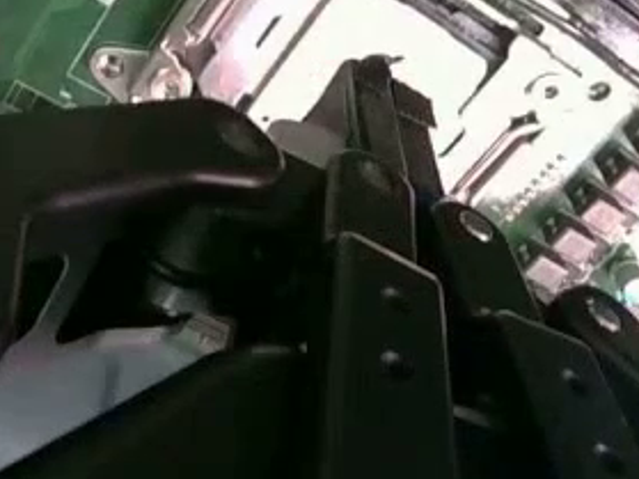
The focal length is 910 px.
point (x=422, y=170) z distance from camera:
13.9 centimeters
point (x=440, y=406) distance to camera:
8.4 centimeters
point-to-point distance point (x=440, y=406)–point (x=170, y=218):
3.9 centimeters
